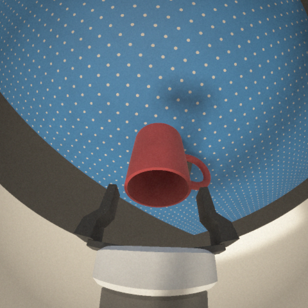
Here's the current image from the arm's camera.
Query: Need the closer of the mug at (165, 156) and the spot at (303, 159) to the camera.
Result: The mug at (165, 156)
Query: Range to the spot at (235, 173)?
Result: Around 24.0 cm
Query: quick check: the spot at (108, 85) or the spot at (248, 170) closer to cam?
Result: The spot at (108, 85)
Query: Estimate the distance that separates the spot at (303, 159) and the mug at (165, 156).
Result: Around 40.2 cm
Query: Based on this photo, what's the distance between the spot at (235, 173) and the spot at (248, 170)?
Result: Around 3.3 cm
Query: Need depth of the spot at (157, 214) from the camera.
Result: Around 34.7 cm
